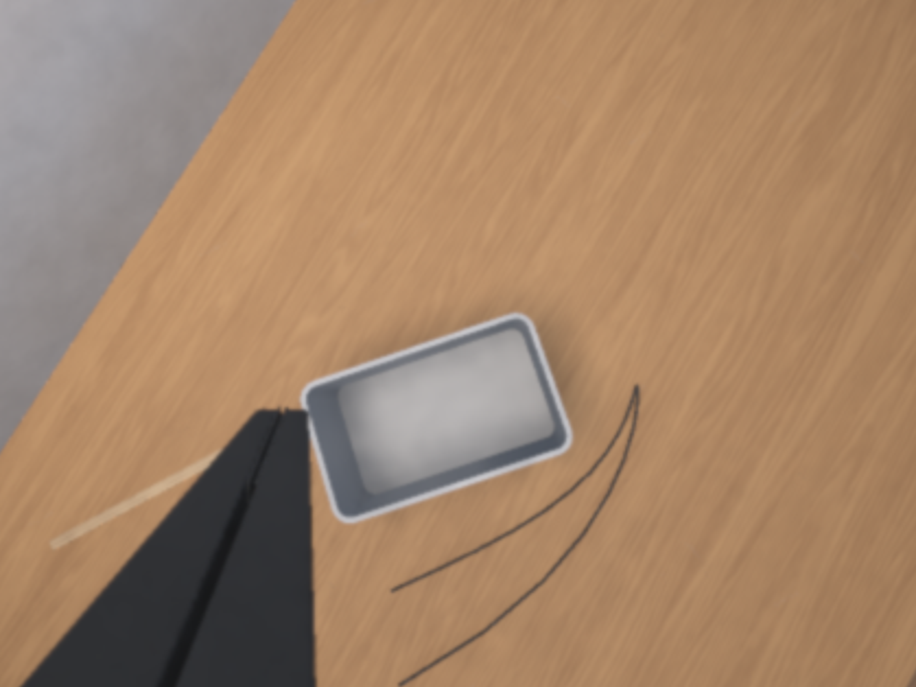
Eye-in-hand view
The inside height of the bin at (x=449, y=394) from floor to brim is 10.3 centimeters.
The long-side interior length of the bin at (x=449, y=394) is 17.6 centimeters.
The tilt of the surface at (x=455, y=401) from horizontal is 0 degrees.
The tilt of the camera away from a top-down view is 4 degrees.
